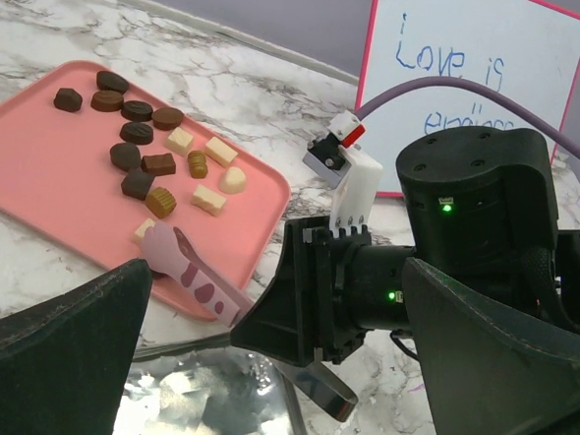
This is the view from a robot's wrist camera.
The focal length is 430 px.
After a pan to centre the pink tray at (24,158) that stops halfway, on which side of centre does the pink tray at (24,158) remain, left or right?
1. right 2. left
2.
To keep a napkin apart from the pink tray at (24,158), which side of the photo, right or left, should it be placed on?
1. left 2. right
2.
